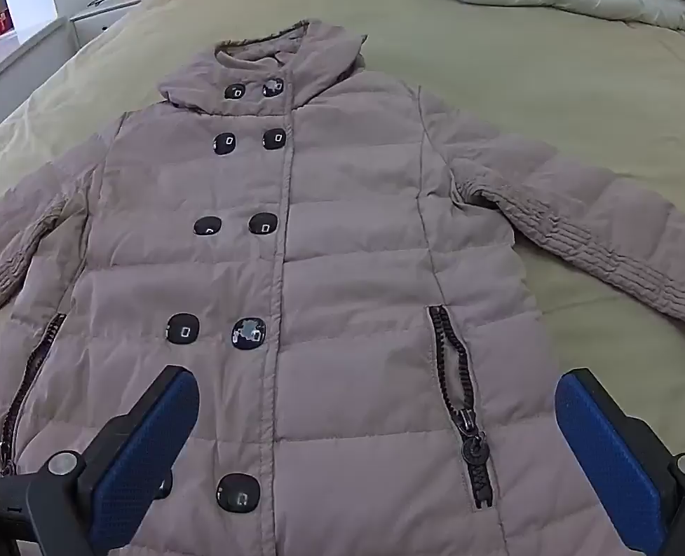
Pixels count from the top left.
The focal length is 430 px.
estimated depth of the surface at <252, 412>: 0.28 metres.
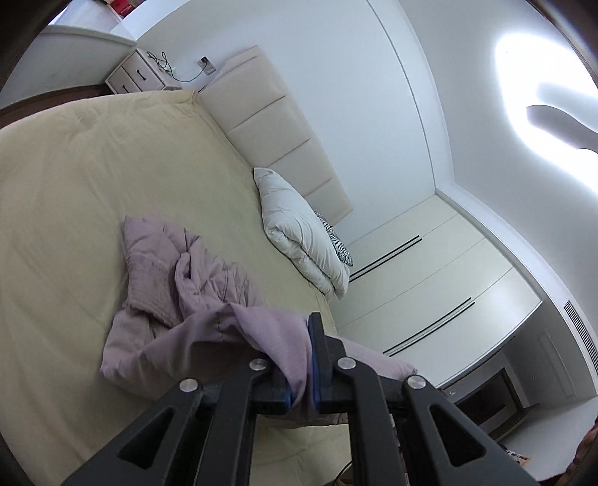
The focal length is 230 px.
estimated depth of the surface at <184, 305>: 0.29 metres.
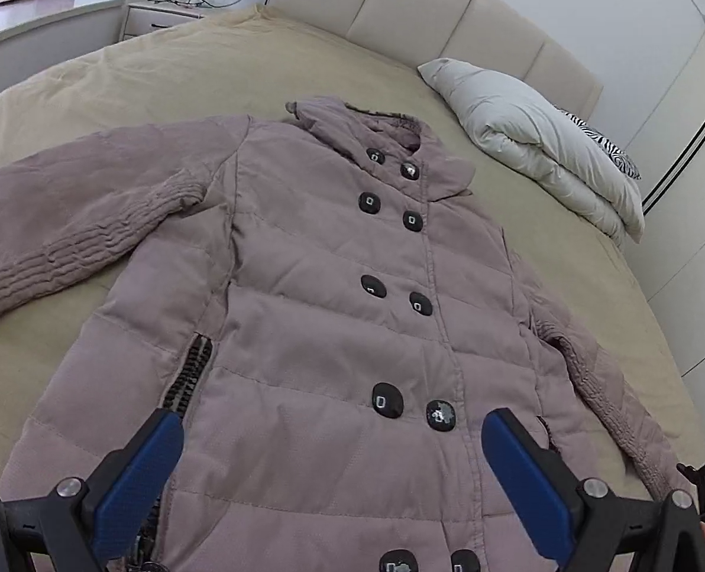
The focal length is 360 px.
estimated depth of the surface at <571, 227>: 0.94 metres.
